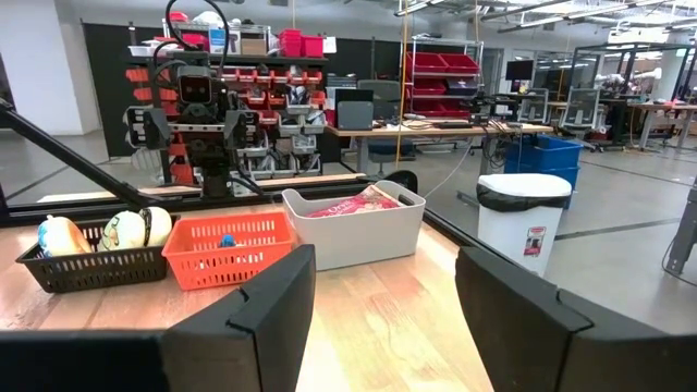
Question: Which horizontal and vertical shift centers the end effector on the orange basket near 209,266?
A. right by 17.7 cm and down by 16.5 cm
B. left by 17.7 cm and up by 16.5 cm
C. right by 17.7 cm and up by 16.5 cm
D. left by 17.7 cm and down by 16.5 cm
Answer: D

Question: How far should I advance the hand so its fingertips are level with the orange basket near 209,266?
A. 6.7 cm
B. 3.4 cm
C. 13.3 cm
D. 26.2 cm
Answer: D

